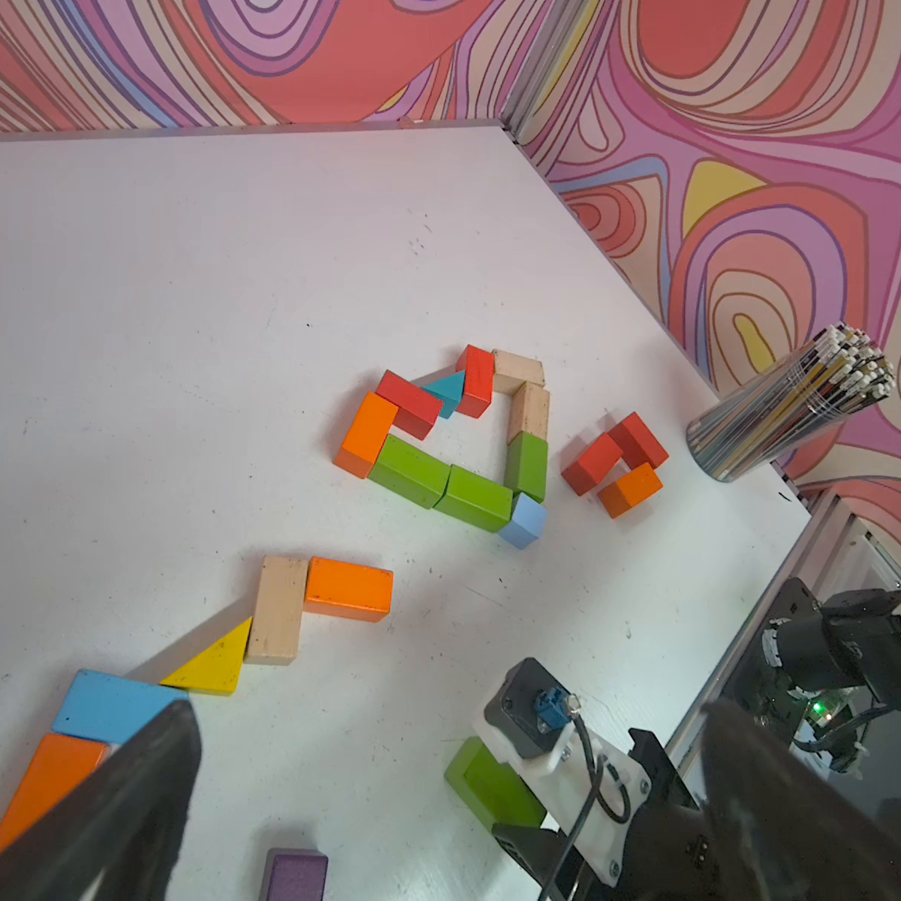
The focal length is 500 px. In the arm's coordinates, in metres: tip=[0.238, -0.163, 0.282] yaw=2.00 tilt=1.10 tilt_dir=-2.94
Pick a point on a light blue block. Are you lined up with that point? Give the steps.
Light blue block: at (112, 705)
Spot straight below the gripper: (259, 775)
Error right in the image ≈ -0.085 m
Error up in the image ≈ 0.028 m
Image right, in the arm's axes = (cos(yaw), sin(yaw)) = (cos(2.00), sin(2.00)) = (-0.416, 0.909)
Image up, in the arm's axes = (-sin(yaw), cos(yaw)) = (-0.909, -0.416)
Move = error right × image right + error up × image up = -0.085 × (-0.416, 0.909) + 0.028 × (-0.909, -0.416) = (0.010, -0.089) m
New position = tip + move = (0.238, -0.163) + (0.010, -0.089) = (0.248, -0.252) m
Distance to move = √(0.010² + (-0.089)²) = 0.090 m
Lined up (within 0.02 m)? 0.090 ≥ 0.02, so no
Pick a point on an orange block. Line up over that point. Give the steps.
Orange block: at (347, 589)
Spot straight below the gripper: (259, 775)
Error right in the image ≈ 0.034 m
Error up in the image ≈ 0.100 m
Image right, in the arm's axes = (cos(yaw), sin(yaw)) = (cos(2.00), sin(2.00)) = (-0.416, 0.909)
Image up, in the arm's axes = (-sin(yaw), cos(yaw)) = (-0.909, -0.416)
Move = error right × image right + error up × image up = 0.034 × (-0.416, 0.909) + 0.100 × (-0.909, -0.416) = (-0.105, -0.011) m
New position = tip + move = (0.238, -0.163) + (-0.105, -0.011) = (0.133, -0.174) m
Distance to move = √((-0.105)² + (-0.011)²) = 0.106 m
Lined up already (within 0.02 m)? 0.106 ≥ 0.02, so no
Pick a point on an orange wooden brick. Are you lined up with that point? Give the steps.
Orange wooden brick: at (362, 445)
Spot straight below the gripper: (259, 775)
Error right in the image ≈ 0.035 m
Error up in the image ≈ 0.209 m
Image right, in the arm's axes = (cos(yaw), sin(yaw)) = (cos(2.00), sin(2.00)) = (-0.416, 0.909)
Image up, in the arm's axes = (-sin(yaw), cos(yaw)) = (-0.909, -0.416)
Move = error right × image right + error up × image up = 0.035 × (-0.416, 0.909) + 0.209 × (-0.909, -0.416) = (-0.205, -0.055) m
New position = tip + move = (0.238, -0.163) + (-0.205, -0.055) = (0.033, -0.218) m
Distance to move = √((-0.205)² + (-0.055)²) = 0.212 m
Lined up (within 0.02 m)? 0.212 ≥ 0.02, so no
